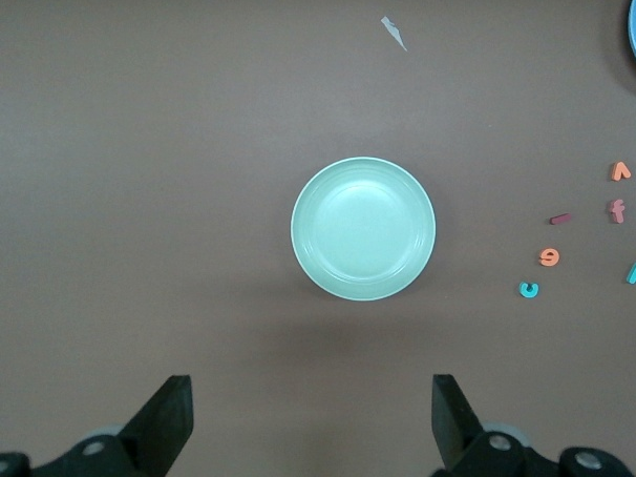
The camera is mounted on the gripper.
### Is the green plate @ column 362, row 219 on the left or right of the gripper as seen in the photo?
Right

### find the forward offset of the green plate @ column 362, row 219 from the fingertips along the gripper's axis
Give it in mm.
412 millimetres

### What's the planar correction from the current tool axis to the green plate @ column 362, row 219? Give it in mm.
Right: 42 millimetres and up: 41 millimetres

